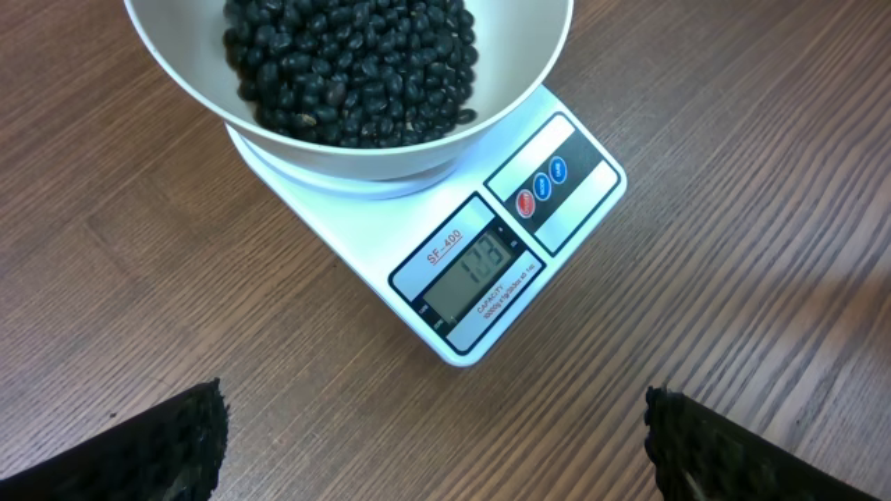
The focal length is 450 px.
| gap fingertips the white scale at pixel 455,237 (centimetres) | 14.6 |
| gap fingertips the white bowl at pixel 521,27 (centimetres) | 18.7 |
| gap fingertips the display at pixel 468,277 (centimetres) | 14.1 |
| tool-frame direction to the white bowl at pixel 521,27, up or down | up |
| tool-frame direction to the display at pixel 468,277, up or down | down |
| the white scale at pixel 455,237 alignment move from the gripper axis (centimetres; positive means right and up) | 0.5, -2.5 |
